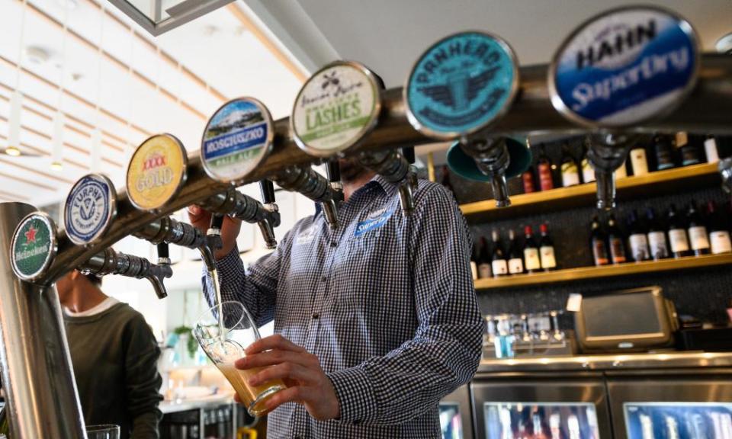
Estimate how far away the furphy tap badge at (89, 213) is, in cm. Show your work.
Opposite edges: (89, 173), (89, 243)
True size ≈ 7.7 cm
Size in the image = 243 - 173 = 70 px
Focal length ≈ 490 px
Distance = focal length · true size / size in the image = 490 · 7.7 / 70 = 53.9 cm
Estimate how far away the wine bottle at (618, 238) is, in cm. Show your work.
Opposite edges: (612, 213), (619, 263)
True size ≈ 28.6 cm
Size in the image = √((619 - 612)² + (263 - 213)²) = 50 px
Distance = focal length · true size / size in the image = 490 · 28.6 / 50 = 280.3 cm
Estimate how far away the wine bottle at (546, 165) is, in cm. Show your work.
Opposite edges: (541, 144), (547, 190)
True size ≈ 28.3 cm
Size in the image = √((547 - 541)² + (190 - 144)²) = 46 px
Distance = focal length · true size / size in the image = 490 · 28.3 / 46 = 301.5 cm
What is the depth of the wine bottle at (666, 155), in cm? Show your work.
Opposite edges: (661, 135), (665, 169)
True size ≈ 18.6 cm
Size in the image = √((665 - 661)² + (169 - 135)²) = 34 px
Distance = focal length · true size / size in the image = 490 · 18.6 / 34 = 268.1 cm
